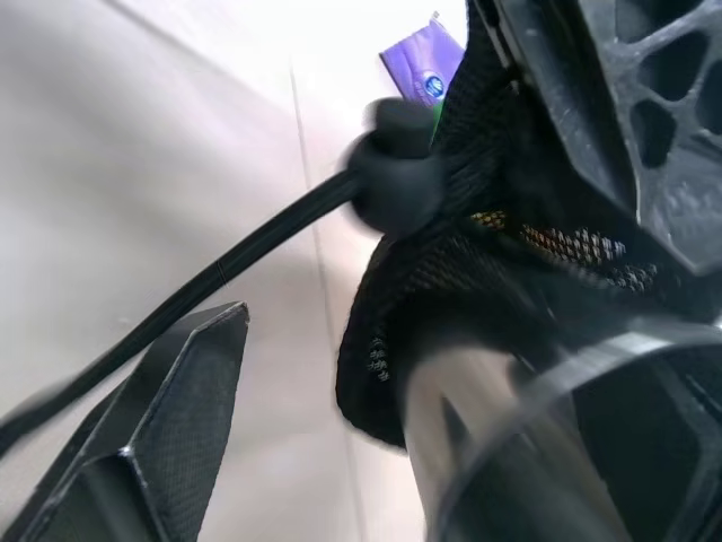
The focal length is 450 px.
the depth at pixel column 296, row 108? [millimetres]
298
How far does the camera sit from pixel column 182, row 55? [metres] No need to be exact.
0.22
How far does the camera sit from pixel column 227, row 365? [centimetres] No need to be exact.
9
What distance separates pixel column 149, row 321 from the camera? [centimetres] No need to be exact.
10
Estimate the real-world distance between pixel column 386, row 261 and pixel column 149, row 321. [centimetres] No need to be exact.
5
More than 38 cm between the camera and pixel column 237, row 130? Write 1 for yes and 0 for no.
0
